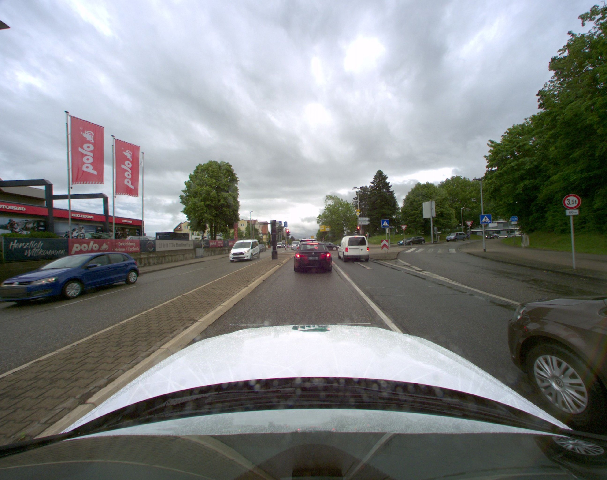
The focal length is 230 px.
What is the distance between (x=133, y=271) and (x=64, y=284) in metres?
2.56

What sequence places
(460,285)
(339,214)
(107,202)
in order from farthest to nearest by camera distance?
(339,214), (107,202), (460,285)

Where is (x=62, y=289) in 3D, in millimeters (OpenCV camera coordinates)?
(-7957, 1615, 7370)

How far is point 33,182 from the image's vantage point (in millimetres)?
25437

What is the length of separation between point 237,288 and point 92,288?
541 centimetres

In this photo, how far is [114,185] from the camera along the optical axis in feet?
51.7

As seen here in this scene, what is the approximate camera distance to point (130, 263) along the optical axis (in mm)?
9687

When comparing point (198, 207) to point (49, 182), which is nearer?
point (49, 182)

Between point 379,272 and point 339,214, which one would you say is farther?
point 339,214

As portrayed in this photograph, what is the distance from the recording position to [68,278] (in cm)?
743

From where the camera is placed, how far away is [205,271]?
12894 millimetres

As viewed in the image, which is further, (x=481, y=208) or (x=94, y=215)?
(x=481, y=208)

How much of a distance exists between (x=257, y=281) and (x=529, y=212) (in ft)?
113

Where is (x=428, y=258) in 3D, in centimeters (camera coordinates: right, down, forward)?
(869, 139, 1639)

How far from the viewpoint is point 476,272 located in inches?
376

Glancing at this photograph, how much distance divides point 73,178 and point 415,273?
62.0 ft

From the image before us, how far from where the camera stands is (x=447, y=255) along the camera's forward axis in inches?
722

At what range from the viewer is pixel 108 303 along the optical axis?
6.26 meters

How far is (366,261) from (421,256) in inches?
214

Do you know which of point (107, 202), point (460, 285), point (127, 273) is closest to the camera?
point (460, 285)

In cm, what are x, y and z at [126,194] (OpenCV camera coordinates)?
(-1281, -307, 1603)

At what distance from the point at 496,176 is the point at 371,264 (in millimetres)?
22244

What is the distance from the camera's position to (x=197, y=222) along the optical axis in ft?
143
